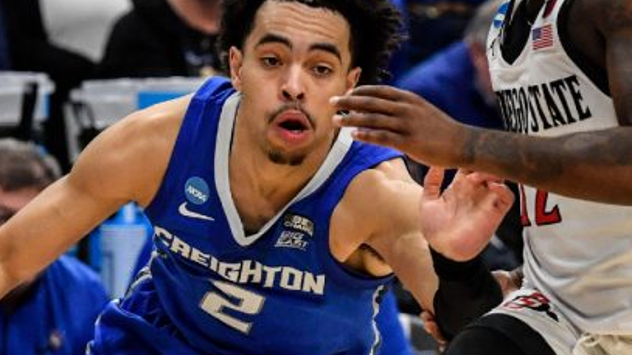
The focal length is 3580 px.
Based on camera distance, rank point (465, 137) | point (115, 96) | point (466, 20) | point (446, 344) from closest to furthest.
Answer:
point (465, 137), point (446, 344), point (115, 96), point (466, 20)

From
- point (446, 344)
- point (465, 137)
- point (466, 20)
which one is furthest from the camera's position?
point (466, 20)

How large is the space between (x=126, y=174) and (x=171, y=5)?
18.8 ft

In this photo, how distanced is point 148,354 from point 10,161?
3.23 meters

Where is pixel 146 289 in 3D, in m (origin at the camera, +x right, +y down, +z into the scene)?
(-0.45, 0.30, 9.61)

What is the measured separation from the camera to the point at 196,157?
9.03 meters

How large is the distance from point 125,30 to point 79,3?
962 mm

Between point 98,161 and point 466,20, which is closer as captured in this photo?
point 98,161

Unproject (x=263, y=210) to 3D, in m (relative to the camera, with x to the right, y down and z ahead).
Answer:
(-0.13, 0.08, 9.05)

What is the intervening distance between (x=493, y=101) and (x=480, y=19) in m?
0.33

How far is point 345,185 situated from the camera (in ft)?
29.3

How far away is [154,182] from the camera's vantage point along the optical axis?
29.8 ft

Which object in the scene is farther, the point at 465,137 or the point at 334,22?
the point at 334,22

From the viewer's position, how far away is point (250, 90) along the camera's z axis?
8.88 m

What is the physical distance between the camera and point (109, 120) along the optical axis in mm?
13365

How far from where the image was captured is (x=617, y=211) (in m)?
7.54

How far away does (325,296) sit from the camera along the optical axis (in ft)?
29.6

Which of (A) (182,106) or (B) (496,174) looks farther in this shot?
(A) (182,106)

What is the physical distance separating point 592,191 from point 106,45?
792cm

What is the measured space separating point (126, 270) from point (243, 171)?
457cm

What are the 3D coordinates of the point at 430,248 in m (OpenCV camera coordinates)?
(0.26, 0.16, 8.07)

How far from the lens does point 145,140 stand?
9088 millimetres

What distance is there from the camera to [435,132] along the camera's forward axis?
686 centimetres
